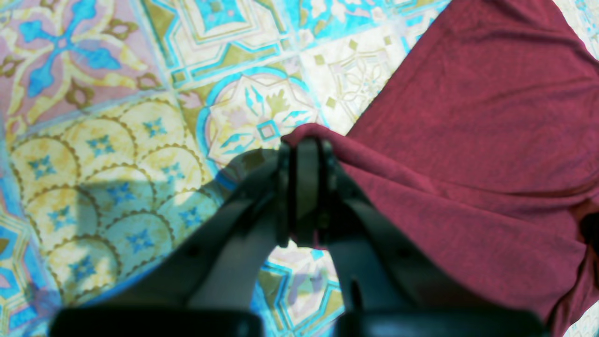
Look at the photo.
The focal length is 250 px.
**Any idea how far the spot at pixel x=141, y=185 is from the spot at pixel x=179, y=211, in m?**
I get 0.025 meters.

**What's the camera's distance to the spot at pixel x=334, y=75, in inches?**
Approximately 7.5 inches.

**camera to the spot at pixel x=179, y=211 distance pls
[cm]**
14.8 centimeters or so.

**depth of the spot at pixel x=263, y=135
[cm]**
16.8 centimeters, roughly.

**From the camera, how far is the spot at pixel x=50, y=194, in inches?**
5.1 inches.

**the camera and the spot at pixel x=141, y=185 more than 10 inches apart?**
No

